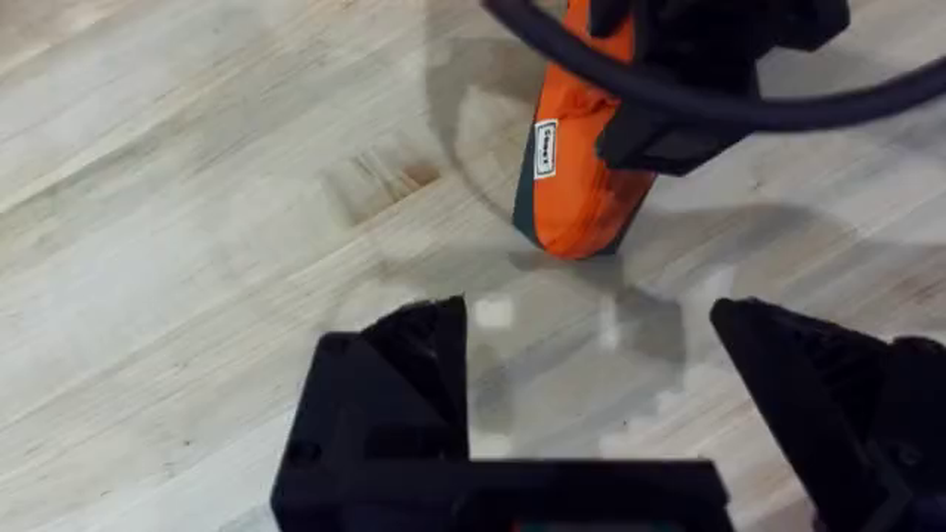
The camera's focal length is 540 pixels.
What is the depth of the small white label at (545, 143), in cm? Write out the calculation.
Physical size ~ 3.7 cm
Endpoints: (545, 121), (545, 178)
Size in the image = 178 - 121 = 57 px
Depth = focal length * physical size / size in the image = 540 * 3.7 / 57 = 35.1 cm
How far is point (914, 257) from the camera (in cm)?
38.4
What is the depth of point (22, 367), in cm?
38.4
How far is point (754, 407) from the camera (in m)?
0.378
